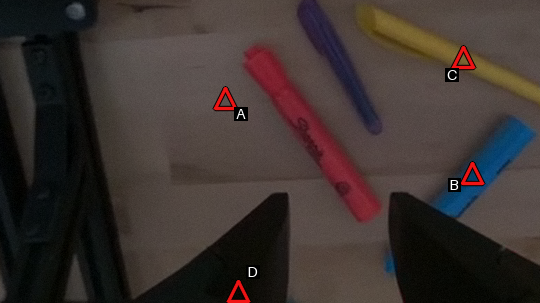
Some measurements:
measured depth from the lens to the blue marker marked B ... 253 millimeters
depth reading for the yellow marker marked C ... 242 millimeters
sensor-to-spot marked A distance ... 271 millimeters
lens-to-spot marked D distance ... 62 millimeters
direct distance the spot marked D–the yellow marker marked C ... 224 millimeters
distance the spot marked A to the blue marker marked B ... 152 millimeters
